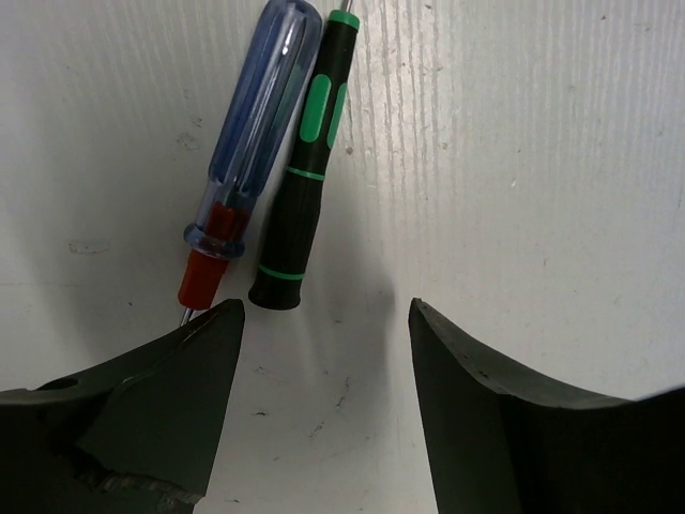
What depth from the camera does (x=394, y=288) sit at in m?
0.167

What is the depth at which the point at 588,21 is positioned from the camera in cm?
14.1

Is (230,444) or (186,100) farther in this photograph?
(230,444)

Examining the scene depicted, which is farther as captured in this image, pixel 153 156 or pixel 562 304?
pixel 562 304

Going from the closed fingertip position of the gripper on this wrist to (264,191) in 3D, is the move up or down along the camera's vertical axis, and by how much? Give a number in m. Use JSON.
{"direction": "up", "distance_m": 0.042}

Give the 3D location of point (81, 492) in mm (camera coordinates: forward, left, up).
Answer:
(64, 40, -35)

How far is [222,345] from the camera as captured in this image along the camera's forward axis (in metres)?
0.126

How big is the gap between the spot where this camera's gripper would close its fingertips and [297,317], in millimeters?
21

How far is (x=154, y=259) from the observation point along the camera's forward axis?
15.2 cm

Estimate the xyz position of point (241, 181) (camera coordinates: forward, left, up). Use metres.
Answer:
(0.131, 0.032, 0.026)

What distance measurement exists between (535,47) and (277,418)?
17.4 cm

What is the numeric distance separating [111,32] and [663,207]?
21.1 centimetres

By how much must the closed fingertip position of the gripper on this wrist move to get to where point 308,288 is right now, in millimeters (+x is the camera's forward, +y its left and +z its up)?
(13, 7, 7)

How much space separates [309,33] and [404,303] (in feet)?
0.335

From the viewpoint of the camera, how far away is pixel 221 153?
0.128 metres

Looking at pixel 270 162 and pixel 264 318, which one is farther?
pixel 264 318

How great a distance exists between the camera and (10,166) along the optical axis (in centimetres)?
13.6

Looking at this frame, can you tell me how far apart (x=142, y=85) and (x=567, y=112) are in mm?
147

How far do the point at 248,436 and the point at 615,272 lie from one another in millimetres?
173

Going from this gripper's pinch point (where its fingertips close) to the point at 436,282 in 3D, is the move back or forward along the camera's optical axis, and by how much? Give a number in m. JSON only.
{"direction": "forward", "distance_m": 0.019}

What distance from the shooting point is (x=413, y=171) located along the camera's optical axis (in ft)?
0.498

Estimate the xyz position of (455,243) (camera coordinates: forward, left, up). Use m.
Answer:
(0.163, -0.044, 0.008)

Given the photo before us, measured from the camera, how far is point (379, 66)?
13.9cm

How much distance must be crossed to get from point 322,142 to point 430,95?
4.2cm

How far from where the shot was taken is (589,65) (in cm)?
14.6
